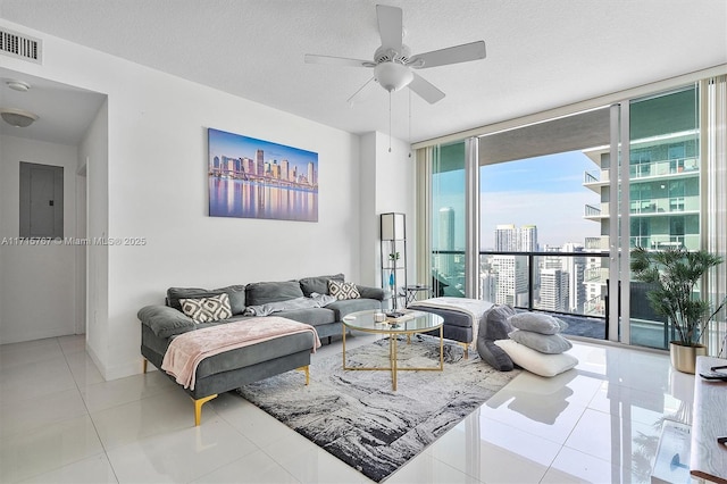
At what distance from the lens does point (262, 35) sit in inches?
111

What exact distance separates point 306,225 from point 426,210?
2.17 metres

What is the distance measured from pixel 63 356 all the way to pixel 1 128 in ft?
8.96

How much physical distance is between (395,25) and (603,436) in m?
2.89

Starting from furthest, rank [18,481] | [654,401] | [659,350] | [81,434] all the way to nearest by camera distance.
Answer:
[659,350]
[654,401]
[81,434]
[18,481]

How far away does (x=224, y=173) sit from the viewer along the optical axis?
12.7ft

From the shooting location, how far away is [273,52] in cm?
308

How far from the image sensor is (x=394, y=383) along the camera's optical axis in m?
2.78

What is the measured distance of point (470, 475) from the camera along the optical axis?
177 centimetres

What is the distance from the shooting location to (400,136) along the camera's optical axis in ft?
18.5

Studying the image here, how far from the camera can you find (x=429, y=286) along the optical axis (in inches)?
225

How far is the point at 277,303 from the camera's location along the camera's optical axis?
151 inches

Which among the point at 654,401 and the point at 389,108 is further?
the point at 389,108

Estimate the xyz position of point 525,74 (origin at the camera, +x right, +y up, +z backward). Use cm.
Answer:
(164, 170, -350)

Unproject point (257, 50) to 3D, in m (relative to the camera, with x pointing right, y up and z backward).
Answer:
(-0.94, 1.69, -3.04)

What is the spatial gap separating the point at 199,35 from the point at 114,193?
1.58m

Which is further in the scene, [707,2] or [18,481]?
[707,2]

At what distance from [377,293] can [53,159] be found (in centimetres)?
461

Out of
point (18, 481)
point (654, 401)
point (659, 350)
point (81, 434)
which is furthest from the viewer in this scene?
point (659, 350)

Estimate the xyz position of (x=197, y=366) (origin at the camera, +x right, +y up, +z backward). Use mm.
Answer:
(-1082, -809, -2242)

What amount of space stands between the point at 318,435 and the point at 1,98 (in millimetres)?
4093

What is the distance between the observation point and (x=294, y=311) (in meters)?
3.64

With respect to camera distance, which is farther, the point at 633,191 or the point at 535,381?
the point at 633,191
